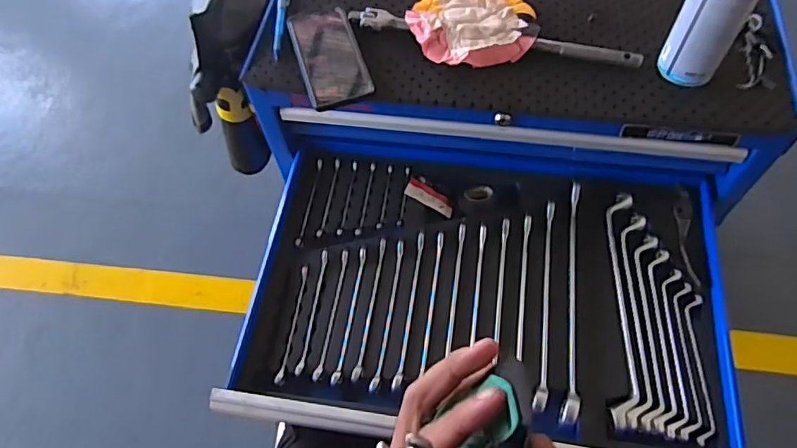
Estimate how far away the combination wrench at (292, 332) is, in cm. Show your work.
Edge pixels: (306, 265), (277, 384)
Real size parallel to the image plane ~ 15.6 cm
Apparent size = sqrt((306 - 277)**2 + (384 - 265)**2) = 122 px
Focal length ~ 550 px
Depth = focal length * real size / apparent size = 550 * 15.6 / 122 = 70.3 cm
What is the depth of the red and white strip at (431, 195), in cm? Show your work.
Edge pixels: (406, 184), (452, 210)
Real size parallel to the image plane ~ 7.5 cm
Apparent size = sqrt((452 - 406)**2 + (210 - 184)**2) = 53 px
Depth = focal length * real size / apparent size = 550 * 7.5 / 53 = 77.8 cm
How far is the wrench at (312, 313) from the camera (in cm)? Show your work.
Edge pixels: (327, 249), (298, 375)
Real size parallel to the image plane ~ 16.6 cm
Apparent size = sqrt((327 - 298)**2 + (375 - 249)**2) = 129 px
Depth = focal length * real size / apparent size = 550 * 16.6 / 129 = 70.8 cm
